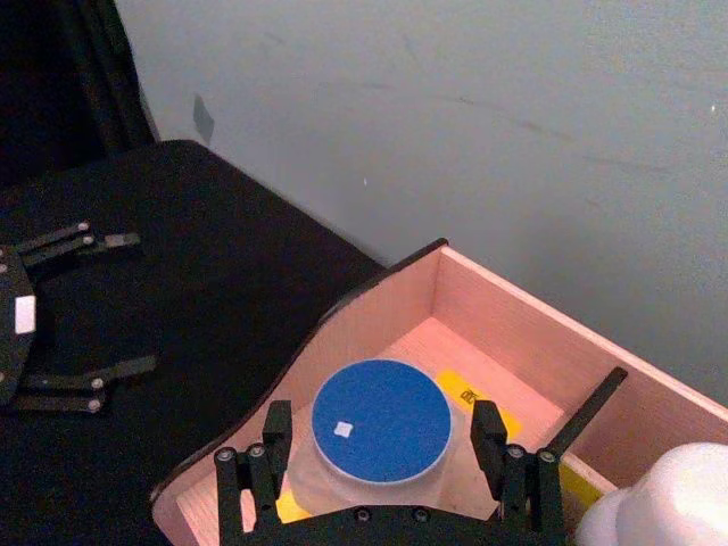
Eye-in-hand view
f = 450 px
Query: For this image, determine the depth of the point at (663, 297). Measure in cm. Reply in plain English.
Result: That's 26.4 centimetres.
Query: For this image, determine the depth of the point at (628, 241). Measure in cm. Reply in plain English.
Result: That's 26.4 centimetres.
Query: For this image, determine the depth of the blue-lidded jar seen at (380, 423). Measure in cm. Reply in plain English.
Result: That's 16.3 centimetres.
